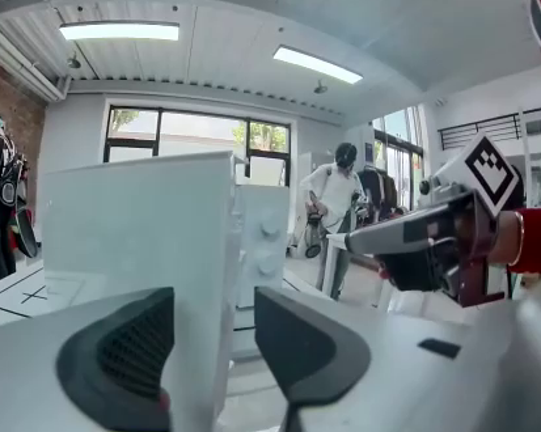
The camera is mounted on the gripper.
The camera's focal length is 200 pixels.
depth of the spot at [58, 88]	148.7 centimeters
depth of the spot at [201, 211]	9.8 centimeters
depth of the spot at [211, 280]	10.4 centimeters
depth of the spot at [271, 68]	244.2 centimeters
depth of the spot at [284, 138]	390.0 centimeters
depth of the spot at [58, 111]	167.6 centimeters
